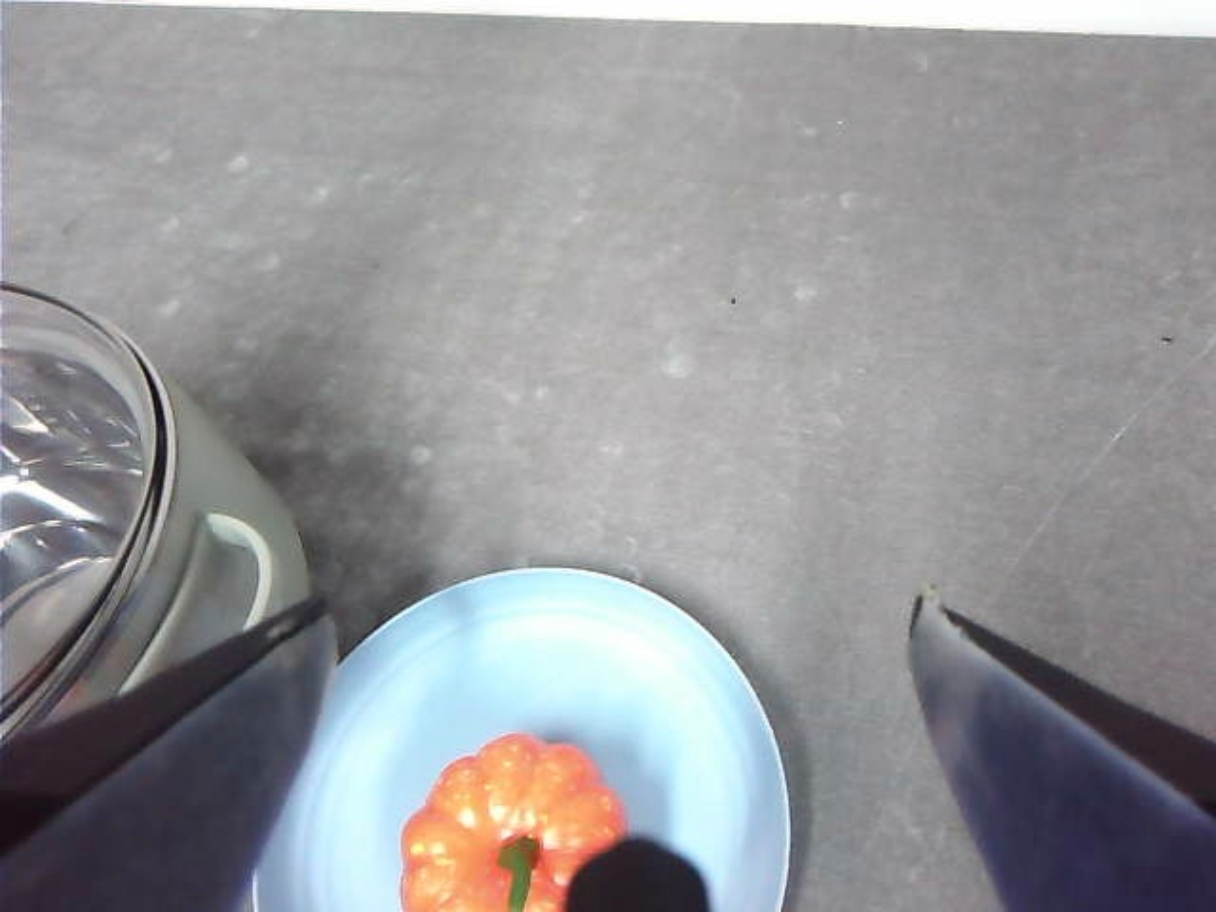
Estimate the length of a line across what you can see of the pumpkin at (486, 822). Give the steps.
Real size ~ 7.3 cm
Edge pixels: (409, 822), (626, 822)
Size in pixels = 626 - 409 = 217 px
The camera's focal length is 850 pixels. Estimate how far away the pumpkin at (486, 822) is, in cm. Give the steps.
Depth = focal length * real size / size in pixels = 850 * 7.3 / 217 = 28.6 cm
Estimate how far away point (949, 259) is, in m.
0.491
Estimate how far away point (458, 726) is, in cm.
36.1
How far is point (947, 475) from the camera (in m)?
0.410
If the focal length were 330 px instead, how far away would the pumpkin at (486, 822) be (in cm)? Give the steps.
Depth = focal length * real size / size in pixels = 330 * 7.3 / 217 = 11.1 cm
